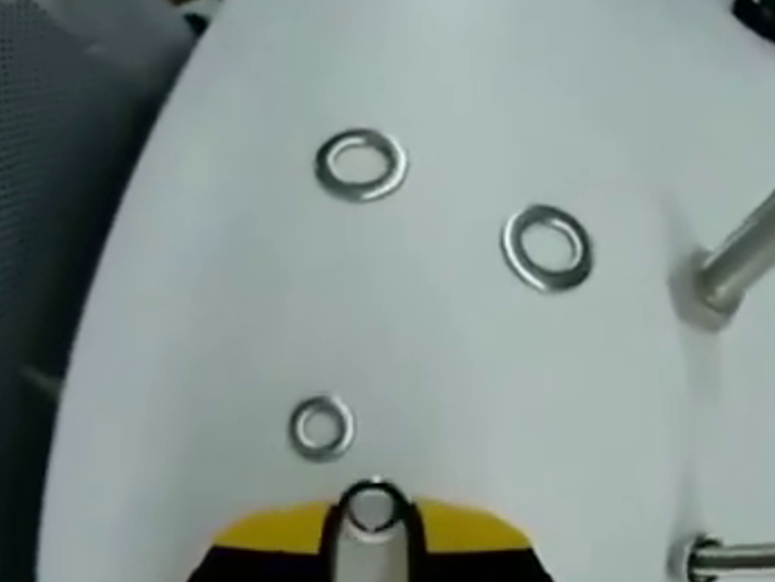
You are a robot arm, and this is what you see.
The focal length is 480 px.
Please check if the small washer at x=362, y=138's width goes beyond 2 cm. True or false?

true

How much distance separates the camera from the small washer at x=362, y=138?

The distance between the lens and the small washer at x=362, y=138 is 18.9 cm.

